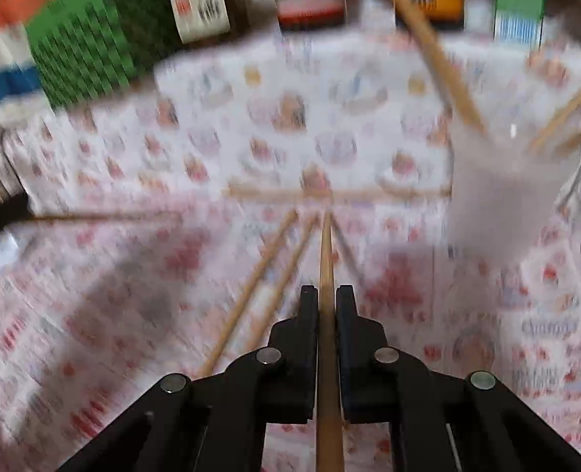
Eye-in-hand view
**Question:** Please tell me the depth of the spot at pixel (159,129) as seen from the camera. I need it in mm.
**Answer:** 298 millimeters

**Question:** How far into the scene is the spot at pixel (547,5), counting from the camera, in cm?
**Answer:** 17.9 centimeters

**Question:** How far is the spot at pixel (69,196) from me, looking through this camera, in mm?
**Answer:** 413 millimeters

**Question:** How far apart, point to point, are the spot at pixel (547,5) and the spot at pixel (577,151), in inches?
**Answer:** 9.1 inches

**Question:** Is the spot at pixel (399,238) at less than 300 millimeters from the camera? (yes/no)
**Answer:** yes

